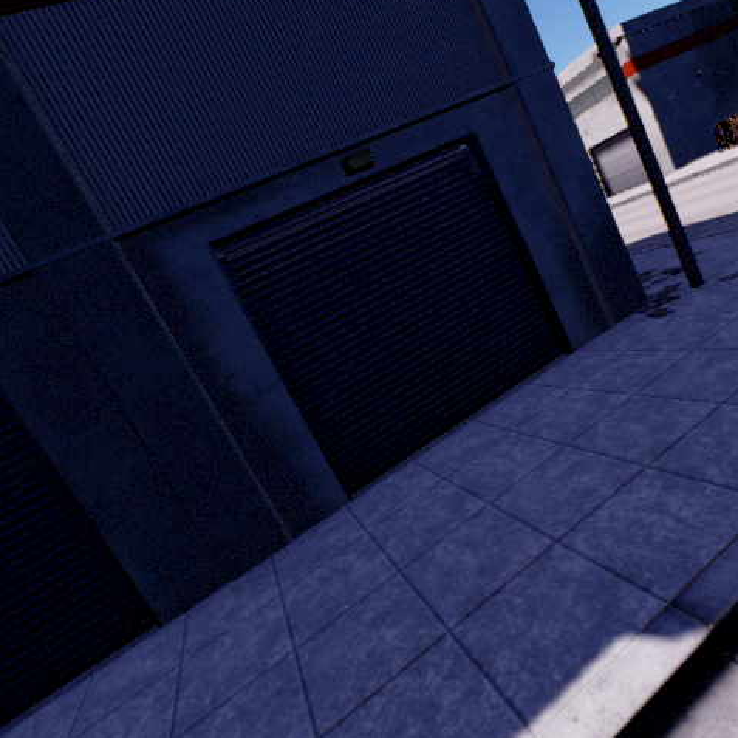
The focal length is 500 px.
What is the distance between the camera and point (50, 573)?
728 centimetres

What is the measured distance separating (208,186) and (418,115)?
3508mm

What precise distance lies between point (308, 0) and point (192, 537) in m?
8.26

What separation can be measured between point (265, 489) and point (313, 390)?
166cm

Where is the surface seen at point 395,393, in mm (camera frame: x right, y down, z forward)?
(497, 414, 8545)

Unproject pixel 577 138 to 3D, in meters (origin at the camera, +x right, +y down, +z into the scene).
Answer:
(3.97, -4.36, 8.81)

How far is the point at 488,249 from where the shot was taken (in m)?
8.96

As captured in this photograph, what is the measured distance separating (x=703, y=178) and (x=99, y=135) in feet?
94.3

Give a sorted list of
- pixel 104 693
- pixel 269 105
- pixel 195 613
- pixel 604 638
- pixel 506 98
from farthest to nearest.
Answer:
1. pixel 506 98
2. pixel 269 105
3. pixel 195 613
4. pixel 104 693
5. pixel 604 638

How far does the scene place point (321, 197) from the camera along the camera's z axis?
7.79 meters

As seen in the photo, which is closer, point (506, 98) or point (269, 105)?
point (269, 105)

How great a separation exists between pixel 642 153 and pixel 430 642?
8.73 meters

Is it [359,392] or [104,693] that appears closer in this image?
[104,693]

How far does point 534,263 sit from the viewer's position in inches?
349

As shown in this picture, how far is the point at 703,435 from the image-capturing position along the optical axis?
15.6 feet

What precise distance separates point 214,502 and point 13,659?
10.4 ft

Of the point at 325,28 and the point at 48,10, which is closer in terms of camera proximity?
the point at 48,10

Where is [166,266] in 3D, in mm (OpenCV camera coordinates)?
(-2787, -1445, 7211)

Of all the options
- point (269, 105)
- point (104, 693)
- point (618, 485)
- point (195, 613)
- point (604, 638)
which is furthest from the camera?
point (269, 105)

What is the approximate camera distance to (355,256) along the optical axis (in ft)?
27.2

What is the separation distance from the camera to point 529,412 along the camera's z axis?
7463mm

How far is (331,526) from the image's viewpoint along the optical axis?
7.35 metres

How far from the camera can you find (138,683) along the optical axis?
6.16m
